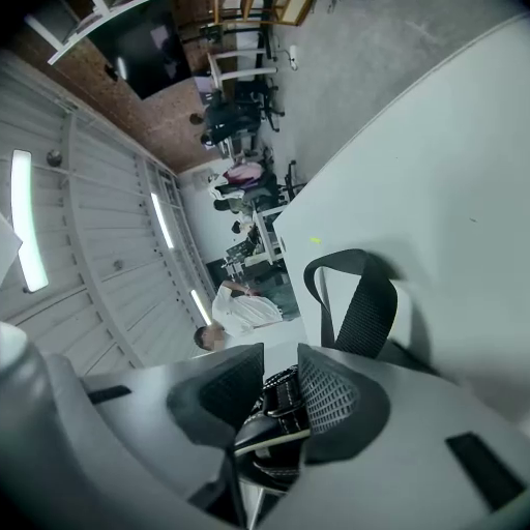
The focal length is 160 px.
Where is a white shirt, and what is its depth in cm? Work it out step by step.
Location: (242, 314)
Endpoints: (212, 306), (271, 323)
Size in pixels = sqrt((271 - 212)^2 + (323 - 306)^2) = 61 px
Actual size ≈ 58.1 cm
Depth = focal length * actual size / size in pixels = 160 * 58.1 / 61 = 152.4 cm
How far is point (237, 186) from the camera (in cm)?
173.9
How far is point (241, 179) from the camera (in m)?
1.76
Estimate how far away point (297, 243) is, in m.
0.38
